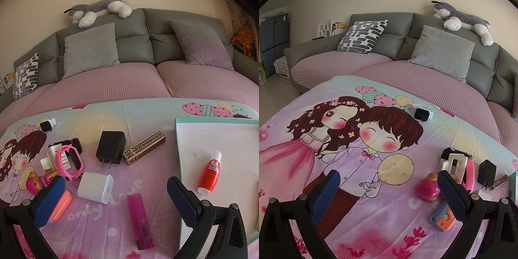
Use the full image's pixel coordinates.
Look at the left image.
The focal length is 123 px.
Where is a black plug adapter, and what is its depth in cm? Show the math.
Location: (110, 148)
Edges: (107, 162), (114, 131)
Size in pixels = √((114 − 107)² + (162 − 131)²) = 32 px
Physical size ≈ 5.6 cm
Depth = focal length × physical size ÷ size in pixels = 123 × 5.6 ÷ 32 = 21.5 cm
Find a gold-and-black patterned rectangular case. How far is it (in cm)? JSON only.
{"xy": [144, 148], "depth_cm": 19.7}
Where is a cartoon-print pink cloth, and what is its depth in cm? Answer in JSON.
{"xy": [117, 201], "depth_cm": 16.2}
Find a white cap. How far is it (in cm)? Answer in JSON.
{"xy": [216, 155], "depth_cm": 14.0}
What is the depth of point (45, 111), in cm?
45.3
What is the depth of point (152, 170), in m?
0.181
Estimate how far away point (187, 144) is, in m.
0.191
